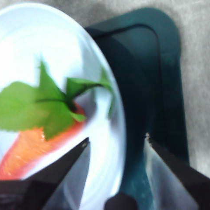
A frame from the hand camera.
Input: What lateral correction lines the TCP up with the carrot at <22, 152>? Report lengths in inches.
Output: 3.0 inches to the left
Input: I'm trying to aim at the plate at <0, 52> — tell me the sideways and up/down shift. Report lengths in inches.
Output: 4.4 inches to the left, 2.0 inches up
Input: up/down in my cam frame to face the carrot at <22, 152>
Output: down
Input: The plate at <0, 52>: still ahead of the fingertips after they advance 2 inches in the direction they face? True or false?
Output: true
